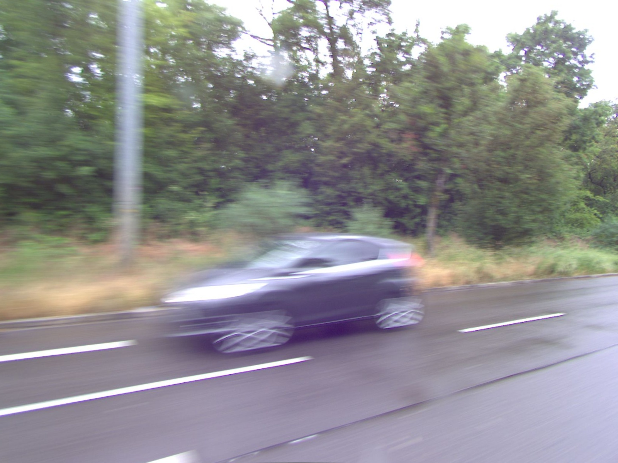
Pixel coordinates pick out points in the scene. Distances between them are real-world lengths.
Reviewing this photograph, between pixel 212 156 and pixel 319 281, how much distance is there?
46.5 feet

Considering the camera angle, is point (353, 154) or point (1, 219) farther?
point (353, 154)

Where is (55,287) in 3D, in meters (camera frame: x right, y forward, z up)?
(-4.56, 6.74, -0.97)

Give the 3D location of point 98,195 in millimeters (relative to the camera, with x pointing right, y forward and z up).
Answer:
(-7493, 13411, 1233)

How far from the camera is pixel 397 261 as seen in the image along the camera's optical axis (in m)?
6.01

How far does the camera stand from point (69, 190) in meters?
12.5

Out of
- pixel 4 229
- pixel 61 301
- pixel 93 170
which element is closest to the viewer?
pixel 61 301

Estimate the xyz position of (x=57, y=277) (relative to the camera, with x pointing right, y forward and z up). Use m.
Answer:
(-4.84, 7.22, -0.86)

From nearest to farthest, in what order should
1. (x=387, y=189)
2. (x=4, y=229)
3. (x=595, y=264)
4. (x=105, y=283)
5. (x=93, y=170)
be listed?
1. (x=105, y=283)
2. (x=4, y=229)
3. (x=93, y=170)
4. (x=595, y=264)
5. (x=387, y=189)

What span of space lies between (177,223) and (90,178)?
3364mm

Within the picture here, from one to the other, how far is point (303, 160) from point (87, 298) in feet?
48.6

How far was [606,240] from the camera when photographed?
19.6 metres

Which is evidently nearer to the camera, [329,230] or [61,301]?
[61,301]

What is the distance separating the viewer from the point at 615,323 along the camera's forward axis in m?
6.63

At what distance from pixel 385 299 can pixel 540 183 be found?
1065 cm

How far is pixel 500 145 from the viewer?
43.4 ft

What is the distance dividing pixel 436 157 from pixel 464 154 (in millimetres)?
1873

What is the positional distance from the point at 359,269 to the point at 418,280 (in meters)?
1.13

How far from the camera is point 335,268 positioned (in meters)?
5.30

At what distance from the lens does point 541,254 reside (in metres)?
16.4

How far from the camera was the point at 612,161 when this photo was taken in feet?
143

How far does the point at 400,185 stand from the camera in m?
19.7

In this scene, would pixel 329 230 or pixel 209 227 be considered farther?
pixel 329 230
